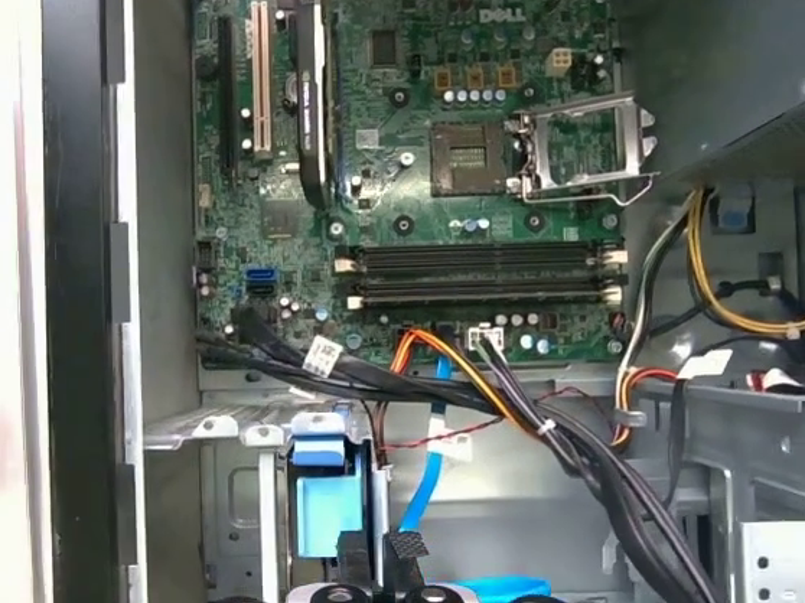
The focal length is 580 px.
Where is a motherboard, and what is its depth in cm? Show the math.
Position in the image: (390, 181)
Edges: (194, 174), (623, 174)
Apparent span = 623 − 194 = 429 px
True span ≈ 24.1 cm
Distance from the camera = focal length × true span ÷ apparent span = 580 × 24.1 ÷ 429 = 32.6 cm
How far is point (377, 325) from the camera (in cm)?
32.8
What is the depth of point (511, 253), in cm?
32.2
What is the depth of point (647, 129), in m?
0.304
